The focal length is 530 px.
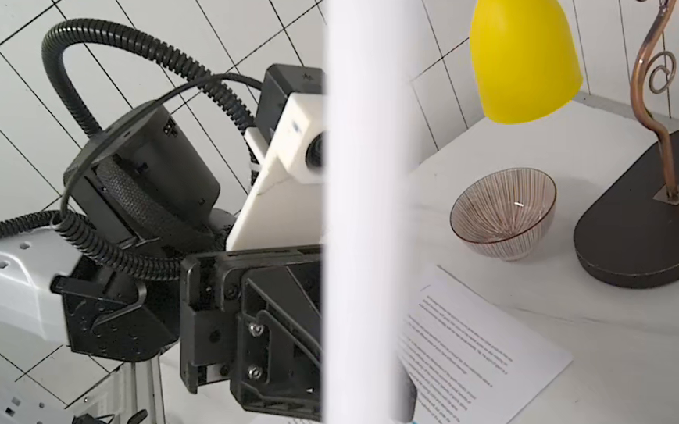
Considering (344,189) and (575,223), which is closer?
(344,189)

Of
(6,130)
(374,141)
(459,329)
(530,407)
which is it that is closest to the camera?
(374,141)

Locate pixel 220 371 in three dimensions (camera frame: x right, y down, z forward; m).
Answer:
(-0.059, 0.074, 0.252)

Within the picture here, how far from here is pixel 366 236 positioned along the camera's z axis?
60 mm

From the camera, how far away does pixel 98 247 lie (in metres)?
0.286

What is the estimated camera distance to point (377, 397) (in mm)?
61

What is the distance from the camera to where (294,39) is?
2.480ft

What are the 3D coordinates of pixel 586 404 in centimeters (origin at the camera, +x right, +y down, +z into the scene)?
(21.0, 15.5, 44.0)

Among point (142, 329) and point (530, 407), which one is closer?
point (142, 329)

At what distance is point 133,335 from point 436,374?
0.318 meters

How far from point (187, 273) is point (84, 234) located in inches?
2.97

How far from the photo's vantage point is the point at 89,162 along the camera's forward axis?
264 millimetres

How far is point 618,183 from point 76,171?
1.786 ft

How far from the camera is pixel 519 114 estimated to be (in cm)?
46.3

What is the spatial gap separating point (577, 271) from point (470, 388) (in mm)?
163

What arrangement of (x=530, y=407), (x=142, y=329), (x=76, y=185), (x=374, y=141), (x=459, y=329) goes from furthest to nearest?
(x=459, y=329), (x=530, y=407), (x=142, y=329), (x=76, y=185), (x=374, y=141)

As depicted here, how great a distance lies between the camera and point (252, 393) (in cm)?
24.3

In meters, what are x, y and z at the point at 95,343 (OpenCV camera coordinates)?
(-0.164, 0.084, 0.342)

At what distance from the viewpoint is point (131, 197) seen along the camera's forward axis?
273 mm

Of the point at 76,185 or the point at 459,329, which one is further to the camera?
the point at 459,329

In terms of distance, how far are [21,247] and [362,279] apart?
0.363 metres

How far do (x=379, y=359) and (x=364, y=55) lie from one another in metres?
0.032

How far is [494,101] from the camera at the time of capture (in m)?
0.471
